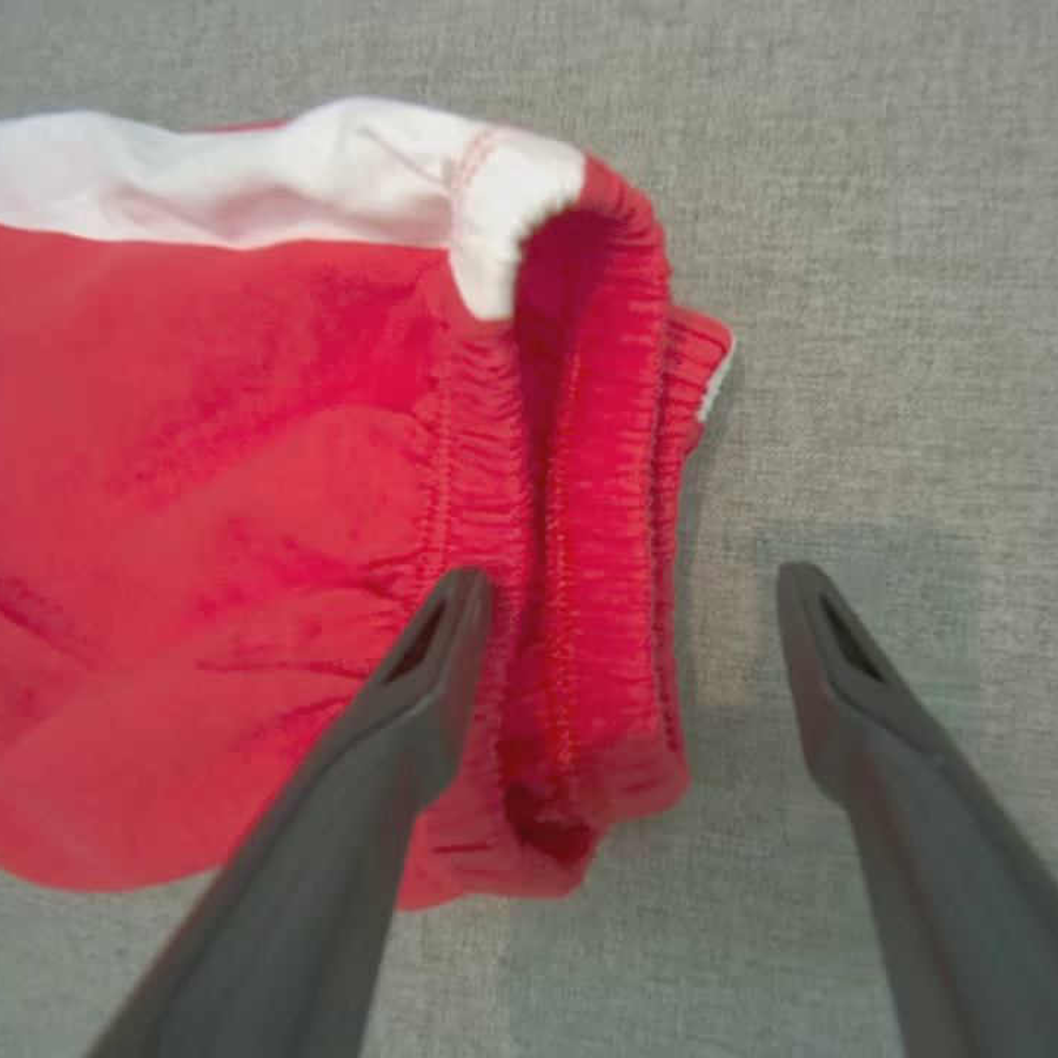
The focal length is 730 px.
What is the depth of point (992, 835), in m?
0.065
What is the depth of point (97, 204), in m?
0.142
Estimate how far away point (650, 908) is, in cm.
13.5
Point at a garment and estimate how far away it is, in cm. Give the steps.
Location: (130, 387)
Endpoints: (196, 134), (196, 870)
Apparent size = 870 - 134 = 736 px
Physical size ≈ 14.1 cm
Distance = focal length × physical size / apparent size = 730 × 14.1 / 736 = 14.0 cm
